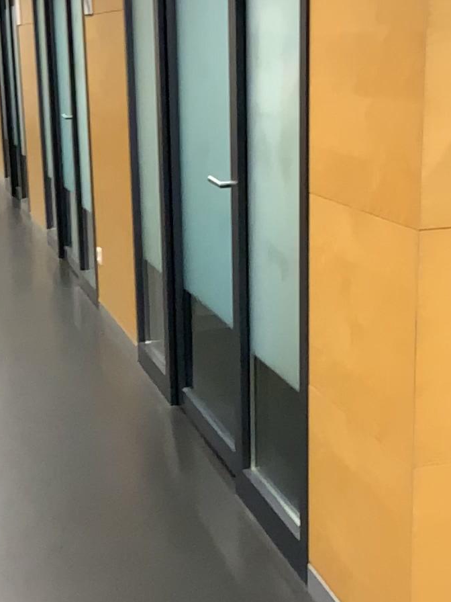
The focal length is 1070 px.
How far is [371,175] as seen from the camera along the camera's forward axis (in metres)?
2.18

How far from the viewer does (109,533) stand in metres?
3.23

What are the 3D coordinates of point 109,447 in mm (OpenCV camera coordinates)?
(-422, 533, 3896)

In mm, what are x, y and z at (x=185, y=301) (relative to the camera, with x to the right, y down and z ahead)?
(-156, 1, 4143)

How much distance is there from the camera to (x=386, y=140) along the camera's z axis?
6.90 ft

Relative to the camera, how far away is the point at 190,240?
4.01 meters

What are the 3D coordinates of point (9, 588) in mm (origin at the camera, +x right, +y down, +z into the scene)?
(-587, 780, 2906)

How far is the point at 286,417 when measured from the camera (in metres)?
3.06

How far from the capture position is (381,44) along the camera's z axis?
6.74 ft

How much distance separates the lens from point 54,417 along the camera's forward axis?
4209 millimetres

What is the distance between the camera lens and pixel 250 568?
2998 millimetres

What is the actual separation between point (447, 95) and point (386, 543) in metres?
0.93

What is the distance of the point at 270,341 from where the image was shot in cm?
314
